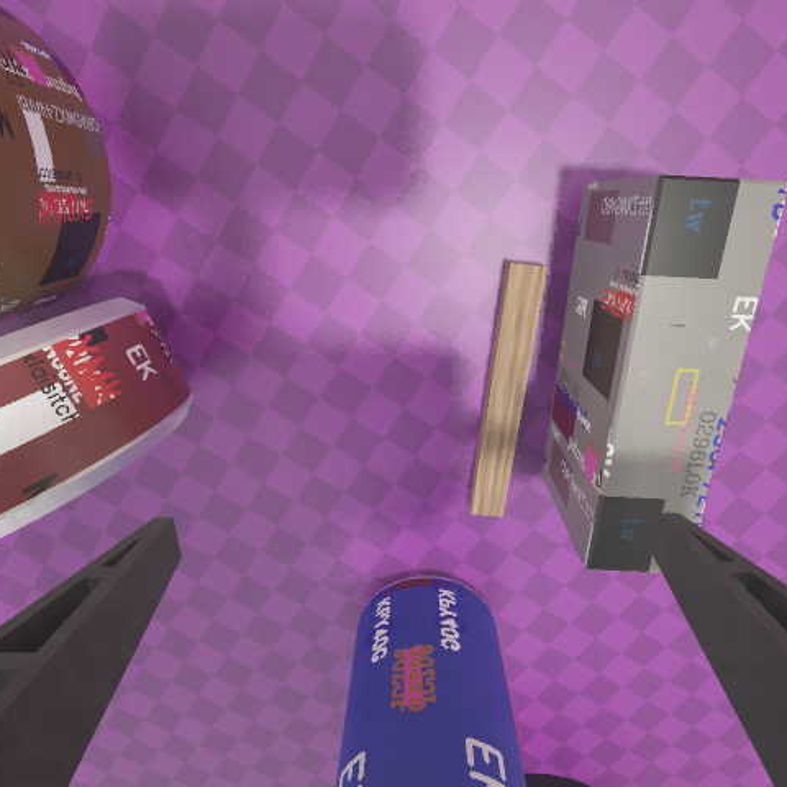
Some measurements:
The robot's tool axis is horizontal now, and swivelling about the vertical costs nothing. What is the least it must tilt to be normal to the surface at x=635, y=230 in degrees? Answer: 0 degrees
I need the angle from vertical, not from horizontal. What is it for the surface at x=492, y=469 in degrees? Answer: 90 degrees
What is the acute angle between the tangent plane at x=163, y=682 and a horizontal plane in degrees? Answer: 0 degrees
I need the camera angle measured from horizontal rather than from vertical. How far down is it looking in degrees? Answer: 71 degrees
